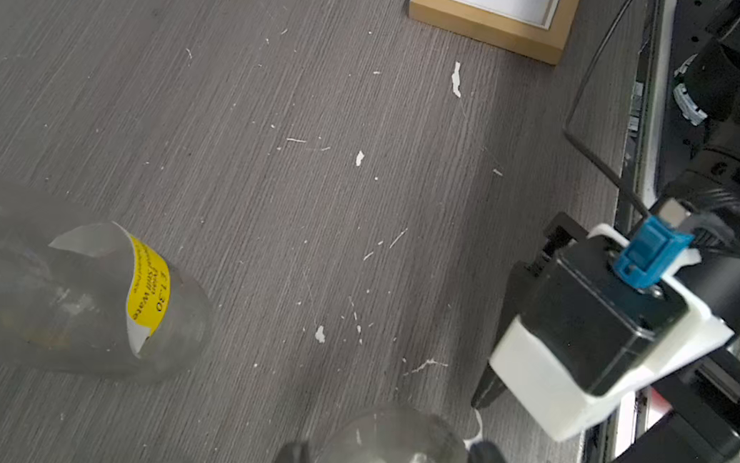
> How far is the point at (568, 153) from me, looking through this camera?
About 15.2 in from the camera.
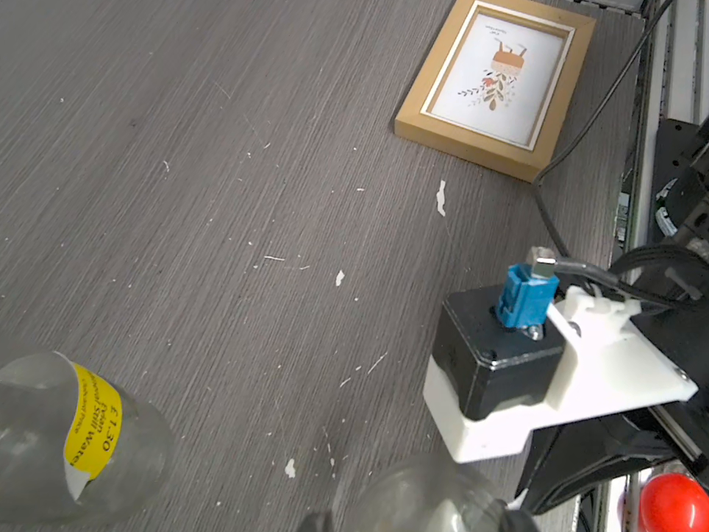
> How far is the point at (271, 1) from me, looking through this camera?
About 21.6 in from the camera.
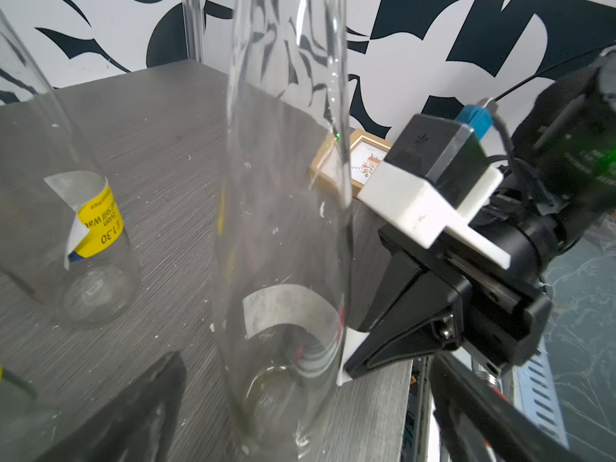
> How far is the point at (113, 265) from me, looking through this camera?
About 8.0 in from the camera.
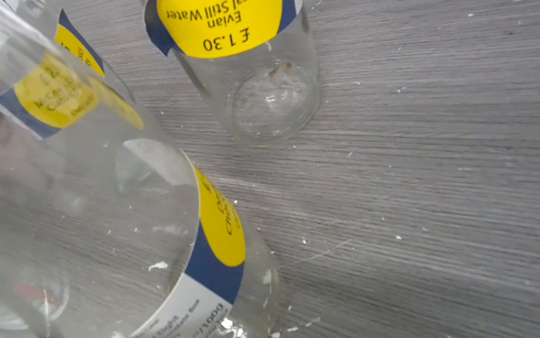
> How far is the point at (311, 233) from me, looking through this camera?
About 7.8 in from the camera.
